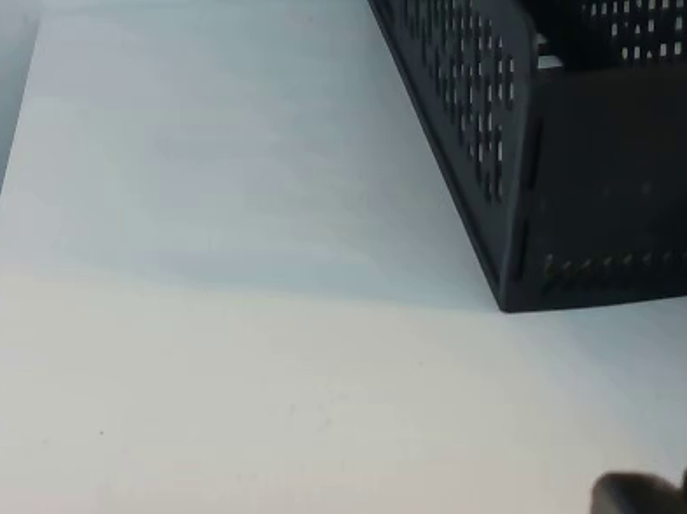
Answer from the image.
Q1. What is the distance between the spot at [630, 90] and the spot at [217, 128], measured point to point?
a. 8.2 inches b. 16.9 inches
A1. a.

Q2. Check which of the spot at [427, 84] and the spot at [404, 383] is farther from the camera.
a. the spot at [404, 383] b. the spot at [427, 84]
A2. b.

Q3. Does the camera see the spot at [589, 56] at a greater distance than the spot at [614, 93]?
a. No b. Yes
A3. b.

